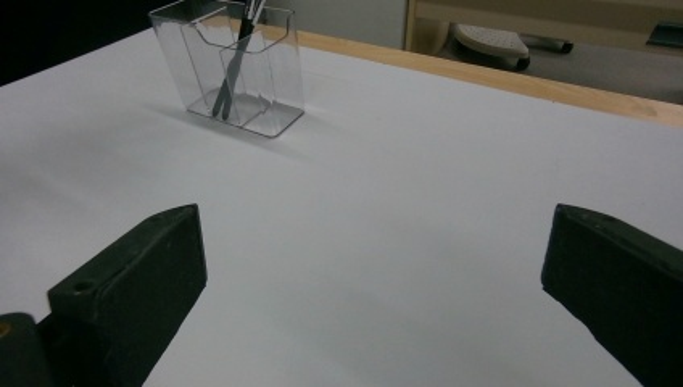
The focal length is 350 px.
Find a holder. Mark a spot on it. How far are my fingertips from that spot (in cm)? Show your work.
Where the fingertips would meet: at (368, 213), depth ≈ 11.2 cm
Holder: at (235, 76), depth ≈ 30.9 cm
Ahead = object depth - fingertip depth = 30.9 - 11.2 = 19.7 cm
Right of the fingertips ≈ -10.2 cm
Down from the fingertips ≈ -10.9 cm
Distance = sqrt(ahead^2 + right^2 + down^2) = sqrt(19.7^2 + (-10.2)^2 + (-10.9)^2) = 24.7 cm
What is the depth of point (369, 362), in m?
0.19
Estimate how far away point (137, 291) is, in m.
0.07
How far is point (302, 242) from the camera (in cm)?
25.2
